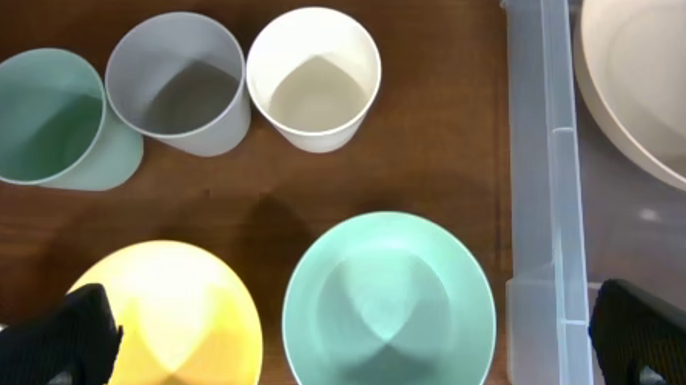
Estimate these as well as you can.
Wiping the photo from its right edge toward its left edge, which gets reached sooner, the green cup at (40, 117) or the grey cup at (181, 82)?
[1] the green cup
[2] the grey cup
2
Is the grey cup at (181, 82)'s pixel column index in the image higher than the white cup at (312, 77)'s?
[1] yes
[2] no
2
If the two objects switched spots, which would shift right in the camera's view, the white cup at (312, 77) or the green cup at (40, 117)?
[1] the white cup
[2] the green cup
2
